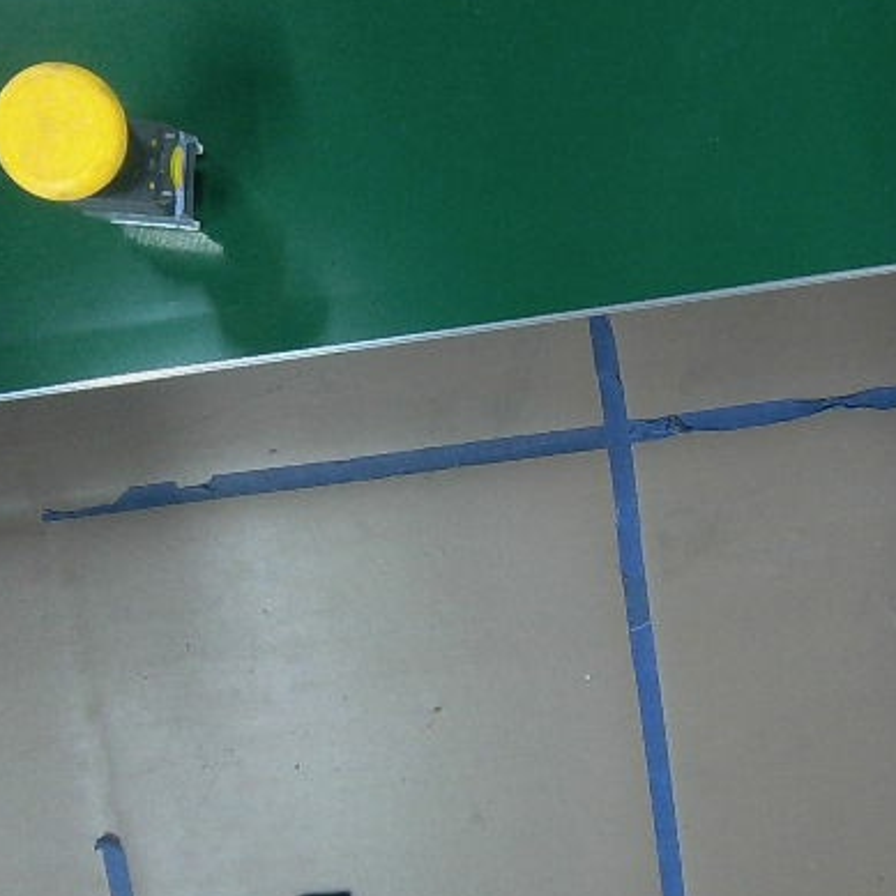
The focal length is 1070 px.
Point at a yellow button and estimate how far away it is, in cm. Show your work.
Location: (61, 130)
Edges: (59, 63), (59, 199)
Size in the image = 199 − 63 = 136 px
Physical size ≈ 3.8 cm
Depth = focal length × physical size ÷ size in the image = 1070 × 3.8 ÷ 136 = 29.9 cm
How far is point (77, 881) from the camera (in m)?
0.479
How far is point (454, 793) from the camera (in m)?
0.475
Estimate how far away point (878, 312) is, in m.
0.450
